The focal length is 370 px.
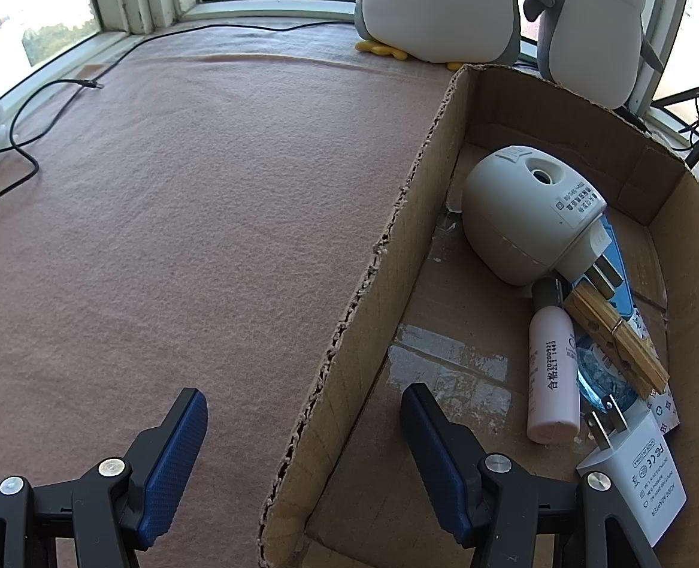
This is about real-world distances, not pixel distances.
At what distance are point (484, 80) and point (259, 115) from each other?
15.5 centimetres

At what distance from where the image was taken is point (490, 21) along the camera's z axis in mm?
279

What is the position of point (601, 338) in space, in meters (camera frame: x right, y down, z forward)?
(0.106, 0.021, 0.125)

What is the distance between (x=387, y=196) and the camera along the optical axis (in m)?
0.194

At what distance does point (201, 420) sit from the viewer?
0.106m

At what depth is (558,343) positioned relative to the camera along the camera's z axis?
0.123 meters

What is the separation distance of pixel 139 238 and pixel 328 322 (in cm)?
10.9

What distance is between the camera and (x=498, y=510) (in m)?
0.060

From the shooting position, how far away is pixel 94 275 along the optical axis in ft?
0.498

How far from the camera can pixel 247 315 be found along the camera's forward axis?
0.480ft

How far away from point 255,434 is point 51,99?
44.4 centimetres

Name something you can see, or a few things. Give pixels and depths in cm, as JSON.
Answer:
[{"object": "cardboard box", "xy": [353, 331], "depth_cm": 8.0}]

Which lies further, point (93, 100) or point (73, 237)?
point (93, 100)

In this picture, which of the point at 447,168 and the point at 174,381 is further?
the point at 447,168

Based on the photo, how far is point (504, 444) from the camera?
11.8 cm

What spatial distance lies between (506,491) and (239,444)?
0.295 ft

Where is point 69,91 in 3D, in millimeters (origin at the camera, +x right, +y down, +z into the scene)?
(-313, -231, 289)

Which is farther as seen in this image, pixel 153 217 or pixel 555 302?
pixel 153 217
